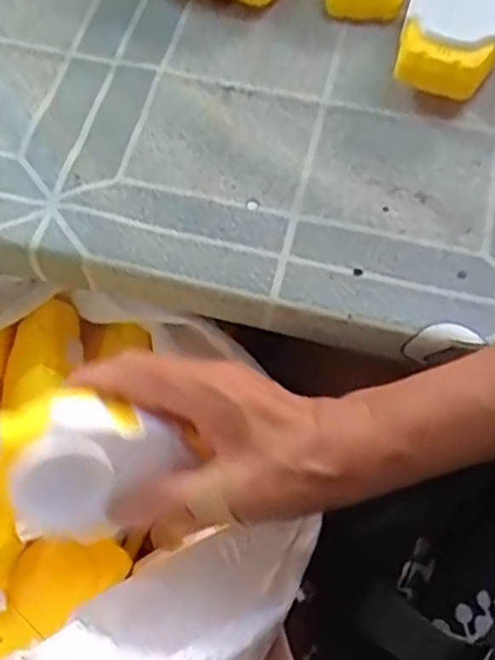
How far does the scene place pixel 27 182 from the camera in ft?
1.228

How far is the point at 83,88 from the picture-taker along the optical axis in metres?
0.405

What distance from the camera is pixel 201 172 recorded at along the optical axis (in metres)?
0.386

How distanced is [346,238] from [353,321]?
0.051 m

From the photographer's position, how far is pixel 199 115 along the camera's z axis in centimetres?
40.2

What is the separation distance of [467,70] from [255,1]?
137 millimetres

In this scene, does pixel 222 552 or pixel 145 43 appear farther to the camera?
pixel 145 43

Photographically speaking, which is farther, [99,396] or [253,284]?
[253,284]

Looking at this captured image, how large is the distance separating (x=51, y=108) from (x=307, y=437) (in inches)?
10.03

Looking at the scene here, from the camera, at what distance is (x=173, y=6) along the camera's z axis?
1.427ft

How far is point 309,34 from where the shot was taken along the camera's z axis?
17.01 inches

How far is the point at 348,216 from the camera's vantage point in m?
0.379

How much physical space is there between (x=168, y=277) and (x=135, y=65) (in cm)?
14.8

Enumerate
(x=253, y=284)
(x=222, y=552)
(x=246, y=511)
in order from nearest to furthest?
(x=246, y=511) < (x=222, y=552) < (x=253, y=284)

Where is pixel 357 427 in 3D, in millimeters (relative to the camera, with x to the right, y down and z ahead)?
(47, 43, 288)

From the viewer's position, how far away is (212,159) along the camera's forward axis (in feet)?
1.278

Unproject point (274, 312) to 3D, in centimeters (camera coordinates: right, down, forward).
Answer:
(1.4, -0.9, 36.1)

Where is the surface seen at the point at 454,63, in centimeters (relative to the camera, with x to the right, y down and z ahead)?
(11.3, -14.6, 38.6)

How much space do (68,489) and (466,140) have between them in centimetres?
30.1

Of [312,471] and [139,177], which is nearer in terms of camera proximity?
[312,471]

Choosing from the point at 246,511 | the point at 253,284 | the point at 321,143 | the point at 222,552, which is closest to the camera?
the point at 246,511

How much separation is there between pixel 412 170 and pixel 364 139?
0.033 meters

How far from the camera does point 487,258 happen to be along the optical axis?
371 mm
